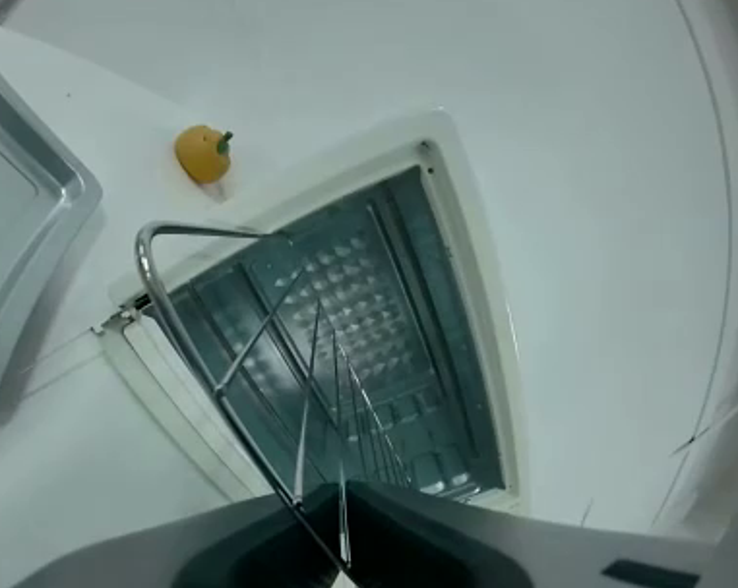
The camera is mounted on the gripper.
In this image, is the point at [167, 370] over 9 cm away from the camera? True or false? True
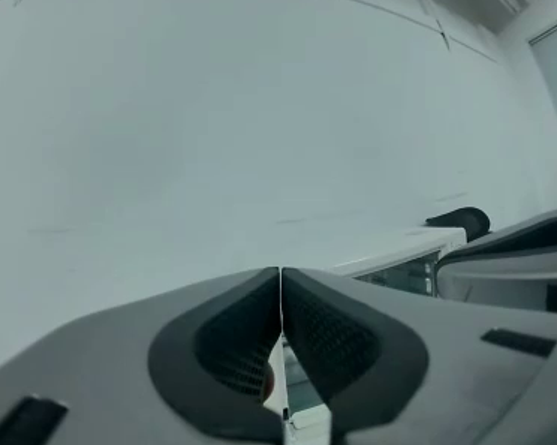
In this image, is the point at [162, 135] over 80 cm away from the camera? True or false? False
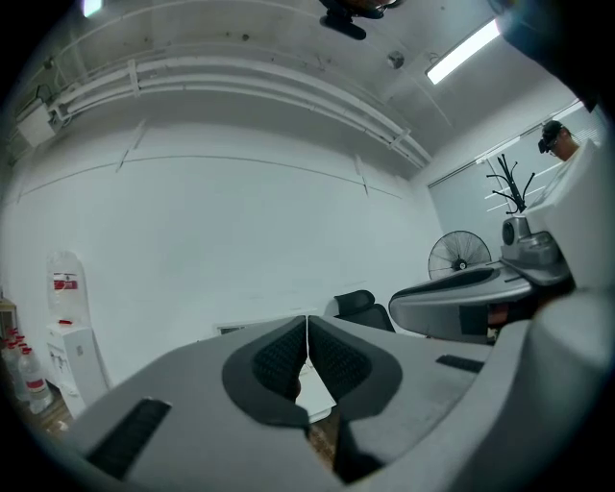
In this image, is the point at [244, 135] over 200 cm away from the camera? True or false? False
